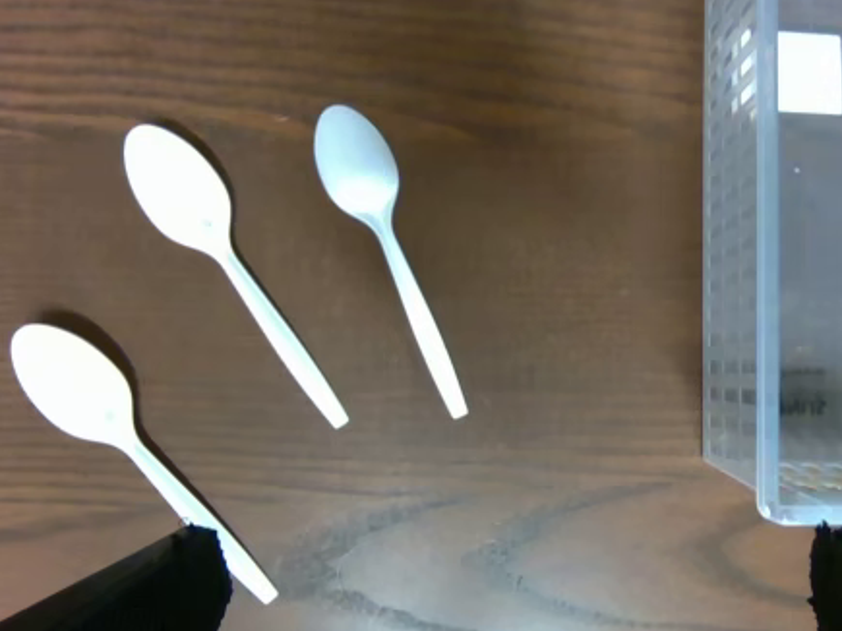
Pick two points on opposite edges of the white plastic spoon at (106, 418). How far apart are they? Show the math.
Actual span ~ 16.5 cm
Edges: (18, 330), (271, 583)
Apparent span = sqrt((271 - 18)**2 + (583 - 330)**2) = 358 px
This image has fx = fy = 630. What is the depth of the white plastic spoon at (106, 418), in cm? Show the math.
Distance from the camera = focal length * actual span / apparent span = 630 * 16.5 / 358 = 29.0 cm
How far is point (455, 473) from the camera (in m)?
0.313
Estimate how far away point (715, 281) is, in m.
0.309
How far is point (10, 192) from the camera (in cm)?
29.7
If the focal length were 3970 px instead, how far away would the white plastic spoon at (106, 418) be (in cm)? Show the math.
Distance from the camera = focal length * actual span / apparent span = 3970 * 16.5 / 358 = 183.0 cm
